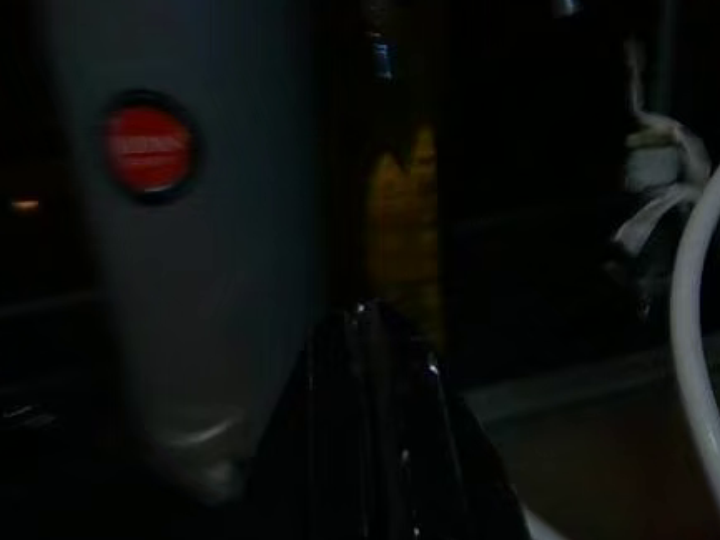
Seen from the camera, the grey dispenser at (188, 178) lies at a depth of 279 mm.
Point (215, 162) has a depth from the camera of 279 mm.
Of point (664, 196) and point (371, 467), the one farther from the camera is point (664, 196).
